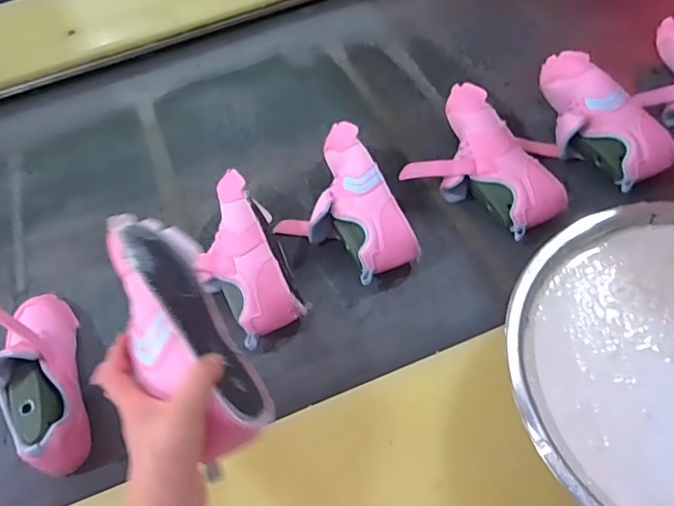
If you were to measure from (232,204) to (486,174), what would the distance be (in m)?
0.33

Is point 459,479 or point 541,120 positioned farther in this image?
point 541,120

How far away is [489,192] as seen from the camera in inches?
26.39

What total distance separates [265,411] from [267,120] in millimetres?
566

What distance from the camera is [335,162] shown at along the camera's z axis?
71.8 centimetres

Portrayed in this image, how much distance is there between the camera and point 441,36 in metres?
0.97

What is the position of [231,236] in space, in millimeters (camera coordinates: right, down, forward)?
(-130, -20, 631)

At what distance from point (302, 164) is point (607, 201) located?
16.95 inches

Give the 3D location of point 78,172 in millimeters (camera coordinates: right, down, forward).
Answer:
(-416, -129, 823)

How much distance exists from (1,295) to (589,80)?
0.87m

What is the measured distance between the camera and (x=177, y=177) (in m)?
0.80

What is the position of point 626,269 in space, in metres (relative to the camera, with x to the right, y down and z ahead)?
(0.274, 0.016, 0.495)

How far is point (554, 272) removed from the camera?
19.54 inches

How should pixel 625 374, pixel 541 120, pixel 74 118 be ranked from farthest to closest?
pixel 74 118 > pixel 541 120 > pixel 625 374

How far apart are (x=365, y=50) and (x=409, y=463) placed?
0.74m

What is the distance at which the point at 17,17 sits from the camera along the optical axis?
1.02m

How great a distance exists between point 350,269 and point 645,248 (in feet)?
1.07

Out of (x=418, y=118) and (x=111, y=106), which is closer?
(x=418, y=118)

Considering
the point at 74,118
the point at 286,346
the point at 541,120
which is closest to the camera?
the point at 286,346

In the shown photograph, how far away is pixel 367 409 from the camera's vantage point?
507mm

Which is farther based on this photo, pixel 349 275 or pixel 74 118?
pixel 74 118

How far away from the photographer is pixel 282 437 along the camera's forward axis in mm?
496

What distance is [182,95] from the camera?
91.3cm
